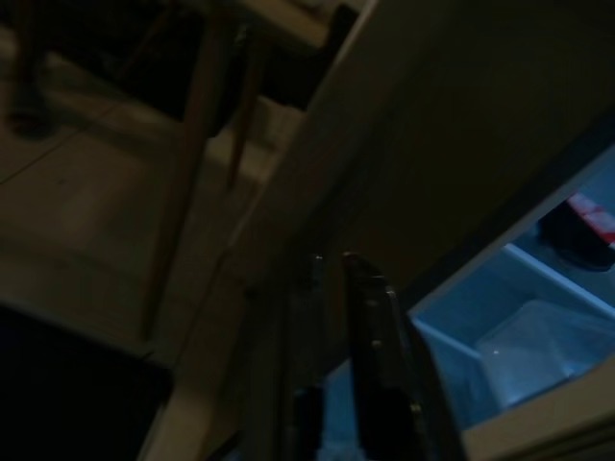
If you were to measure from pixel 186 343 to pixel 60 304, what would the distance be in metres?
0.289

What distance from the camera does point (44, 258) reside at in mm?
904

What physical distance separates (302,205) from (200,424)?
53.3 centimetres

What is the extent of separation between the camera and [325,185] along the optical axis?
878 millimetres

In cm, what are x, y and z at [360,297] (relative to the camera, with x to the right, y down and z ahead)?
(1.0, 1.4, 8.2)

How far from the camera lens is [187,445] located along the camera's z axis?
31.79 inches

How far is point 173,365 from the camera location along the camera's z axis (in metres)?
0.887

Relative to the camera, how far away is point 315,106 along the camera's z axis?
82.9cm

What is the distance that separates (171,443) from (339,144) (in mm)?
713

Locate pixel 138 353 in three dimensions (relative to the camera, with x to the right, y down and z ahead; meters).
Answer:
(-0.385, 0.276, 0.870)

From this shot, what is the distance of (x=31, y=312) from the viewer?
824 millimetres

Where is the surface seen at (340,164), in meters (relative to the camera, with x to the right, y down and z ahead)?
(0.063, -0.141, 0.844)

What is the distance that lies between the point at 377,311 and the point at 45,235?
108.6 cm

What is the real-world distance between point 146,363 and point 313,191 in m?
0.535

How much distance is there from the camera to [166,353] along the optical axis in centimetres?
89.4

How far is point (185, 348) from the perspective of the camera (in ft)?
3.049

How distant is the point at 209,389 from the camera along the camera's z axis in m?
0.895

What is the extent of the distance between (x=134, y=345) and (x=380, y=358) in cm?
93.8
